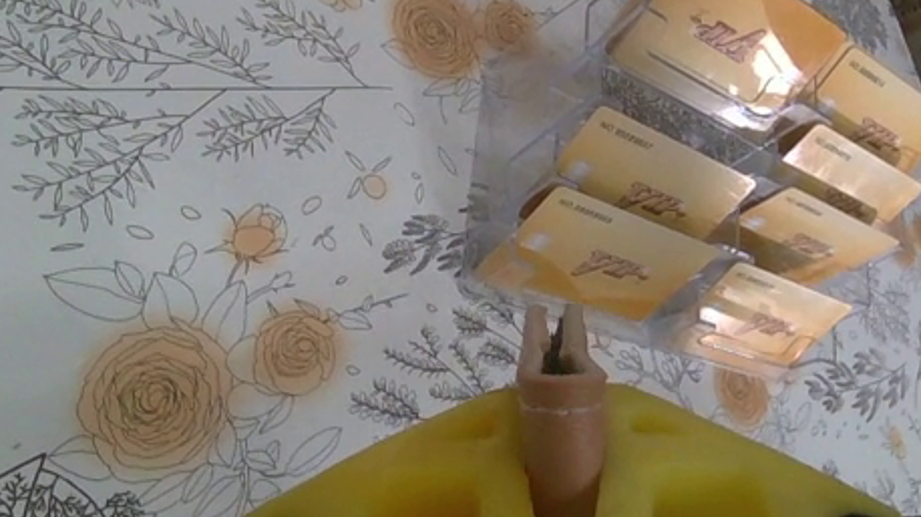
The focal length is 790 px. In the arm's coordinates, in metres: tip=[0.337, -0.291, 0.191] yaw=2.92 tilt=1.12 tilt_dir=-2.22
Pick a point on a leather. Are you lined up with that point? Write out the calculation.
Leather: pixel (562, 355)
Spot straight below the gripper: (156, 510)
Offset right in the picture ≈ -0.009 m (measured parallel to the ground, though from here the point appears right of the landing spot)
Offset up in the picture ≈ 0.005 m
Picture right, in the arm's axes = (cos(yaw), sin(yaw)) = (cos(2.92), sin(2.92)) = (-0.976, 0.220)
Picture up, in the arm's axes = (-sin(yaw), cos(yaw)) = (-0.220, -0.976)
Move = offset right * picture right + offset up * picture up = -0.009 * (-0.976, 0.220) + 0.005 * (-0.220, -0.976) = (0.008, -0.007) m
New position = tip + move = (0.337, -0.291) + (0.008, -0.007) = (0.345, -0.298) m
Distance to move = sqrt(0.008^2 + (-0.007)^2) = 0.011 m
Lined up (within 0.02 m)? 0.011 < 0.02, so yes
